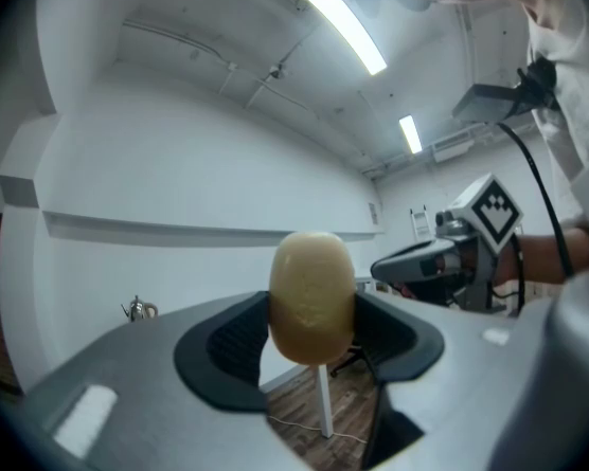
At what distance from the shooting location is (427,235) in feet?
10.38

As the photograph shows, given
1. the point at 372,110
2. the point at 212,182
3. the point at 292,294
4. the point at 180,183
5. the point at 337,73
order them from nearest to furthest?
the point at 292,294
the point at 180,183
the point at 212,182
the point at 337,73
the point at 372,110

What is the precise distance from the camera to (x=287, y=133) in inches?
81.73

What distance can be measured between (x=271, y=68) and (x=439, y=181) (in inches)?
170.34

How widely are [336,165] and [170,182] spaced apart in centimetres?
272.3

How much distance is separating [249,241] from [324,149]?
7.366 feet

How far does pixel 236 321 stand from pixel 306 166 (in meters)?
2.40

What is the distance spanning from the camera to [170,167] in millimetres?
1038

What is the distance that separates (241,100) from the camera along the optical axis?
1.56 meters

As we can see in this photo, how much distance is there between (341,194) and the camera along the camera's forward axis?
275.4 centimetres

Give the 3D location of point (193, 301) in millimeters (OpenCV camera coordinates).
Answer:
(-816, 545, 1169)

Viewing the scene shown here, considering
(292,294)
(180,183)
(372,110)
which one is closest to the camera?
(292,294)

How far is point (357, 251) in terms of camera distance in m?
3.02

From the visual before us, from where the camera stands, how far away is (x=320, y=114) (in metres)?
1.93

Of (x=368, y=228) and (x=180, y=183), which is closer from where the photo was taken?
(x=180, y=183)

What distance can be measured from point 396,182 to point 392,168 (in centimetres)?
41.3

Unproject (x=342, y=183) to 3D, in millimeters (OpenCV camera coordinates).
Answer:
(928, -997, 2877)

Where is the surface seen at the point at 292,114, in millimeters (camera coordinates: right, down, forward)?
(-50, -1747, 1936)

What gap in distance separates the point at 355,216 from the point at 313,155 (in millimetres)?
1416

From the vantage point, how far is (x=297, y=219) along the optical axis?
6.169 feet

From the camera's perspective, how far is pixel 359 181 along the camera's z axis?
349.2 cm

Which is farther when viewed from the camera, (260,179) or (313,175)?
(313,175)

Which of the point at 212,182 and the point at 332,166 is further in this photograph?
the point at 332,166
